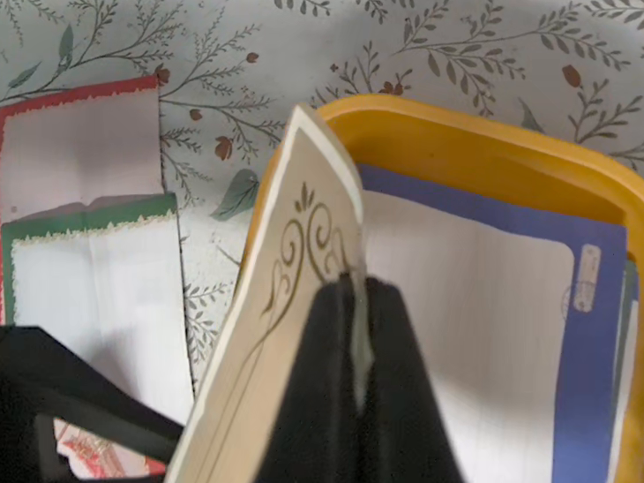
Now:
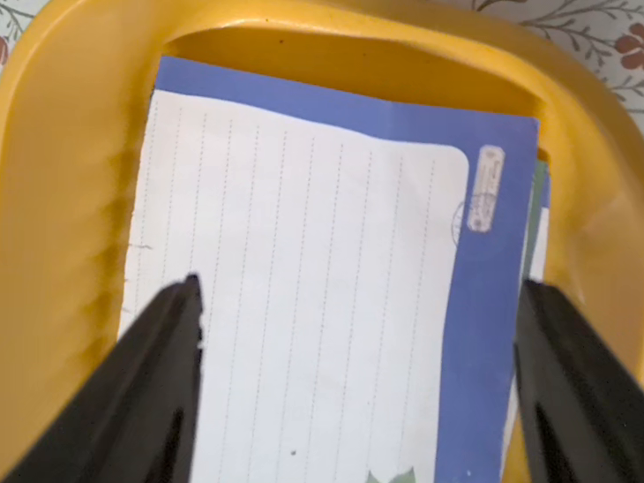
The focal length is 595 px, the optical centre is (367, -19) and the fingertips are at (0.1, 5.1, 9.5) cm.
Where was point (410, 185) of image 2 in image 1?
[529, 269]
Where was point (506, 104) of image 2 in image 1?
[601, 214]
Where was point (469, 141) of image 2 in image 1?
[574, 240]
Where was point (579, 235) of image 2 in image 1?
out of view
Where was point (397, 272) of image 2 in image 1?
[519, 336]
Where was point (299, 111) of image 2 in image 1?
[447, 207]
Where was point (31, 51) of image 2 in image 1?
[285, 152]
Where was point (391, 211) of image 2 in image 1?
[514, 288]
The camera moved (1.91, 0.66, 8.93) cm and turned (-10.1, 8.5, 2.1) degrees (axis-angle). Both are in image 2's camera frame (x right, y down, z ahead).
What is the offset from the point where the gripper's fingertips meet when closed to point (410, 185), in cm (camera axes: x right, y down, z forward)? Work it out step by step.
In image 1: (529, 269)
Lens distortion: small, but non-square pixels can throw off triangulation
Estimated depth: about 18.1 cm
Right of the camera: about 1.3 cm
Down from the camera: about 5.8 cm
Offset = (right, down, depth) - fingertips = (1.3, 5.8, 18.1) - (0.1, 5.1, 9.5) = (1.2, 0.7, 8.6) cm
Between the fingers? no
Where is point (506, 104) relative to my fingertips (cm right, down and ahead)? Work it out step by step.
In image 1: (601, 214)
Lens distortion: small, but non-square pixels can throw off triangulation
Estimated depth: about 17.9 cm
Right of the camera: about 4.2 cm
Down from the camera: about 3.5 cm
Offset = (right, down, depth) - fingertips = (4.2, 3.5, 17.9) - (0.1, 5.1, 9.5) = (4.1, -1.6, 8.4) cm
Between the fingers? no
